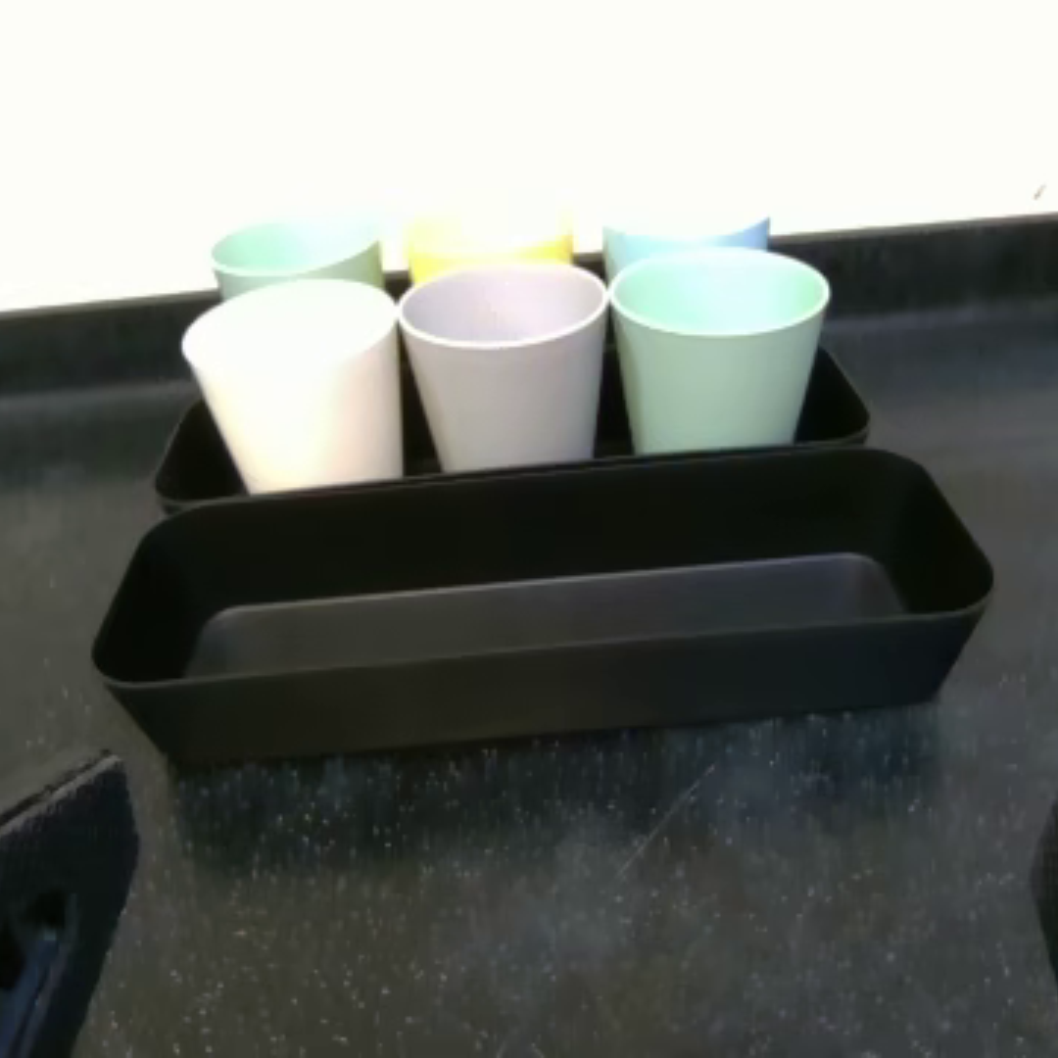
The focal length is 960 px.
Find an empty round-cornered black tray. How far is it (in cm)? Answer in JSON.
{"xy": [556, 683], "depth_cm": 27.8}
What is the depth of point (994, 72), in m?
0.435
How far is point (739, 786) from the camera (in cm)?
27.4
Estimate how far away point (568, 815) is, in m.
0.270
